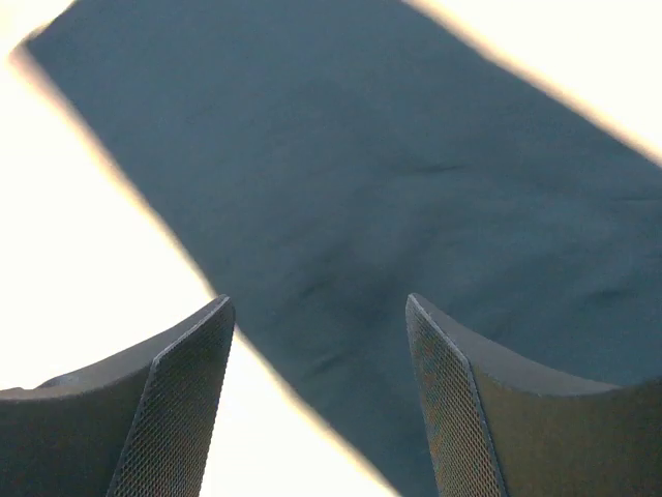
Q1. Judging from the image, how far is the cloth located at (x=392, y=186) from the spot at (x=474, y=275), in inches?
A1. 3.3in

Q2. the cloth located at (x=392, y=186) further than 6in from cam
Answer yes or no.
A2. Yes

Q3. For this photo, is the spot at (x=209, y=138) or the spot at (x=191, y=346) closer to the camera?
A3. The spot at (x=191, y=346)

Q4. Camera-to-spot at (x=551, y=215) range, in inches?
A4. 10.6in

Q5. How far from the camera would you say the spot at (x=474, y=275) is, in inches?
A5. 10.8in

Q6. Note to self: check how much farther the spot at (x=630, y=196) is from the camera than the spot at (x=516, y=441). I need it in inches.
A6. 7.9in

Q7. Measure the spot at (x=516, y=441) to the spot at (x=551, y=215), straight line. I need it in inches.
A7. 9.6in

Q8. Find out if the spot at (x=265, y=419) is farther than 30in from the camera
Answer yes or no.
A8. No

